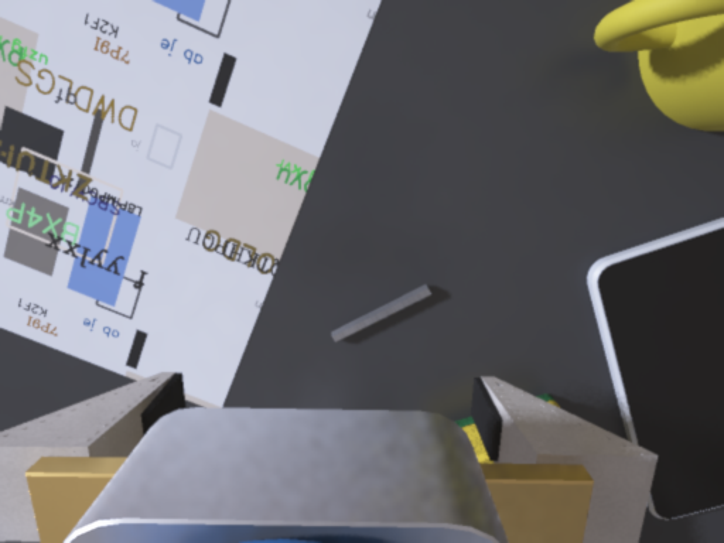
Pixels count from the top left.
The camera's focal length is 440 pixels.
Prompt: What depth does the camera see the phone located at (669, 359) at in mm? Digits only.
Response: 220

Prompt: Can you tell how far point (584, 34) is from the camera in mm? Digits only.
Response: 192

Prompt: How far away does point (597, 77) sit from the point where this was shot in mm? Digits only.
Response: 196

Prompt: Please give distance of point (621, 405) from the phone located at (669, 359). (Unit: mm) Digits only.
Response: 33

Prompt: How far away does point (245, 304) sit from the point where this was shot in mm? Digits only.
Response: 229

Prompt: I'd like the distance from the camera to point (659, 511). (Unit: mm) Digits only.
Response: 243

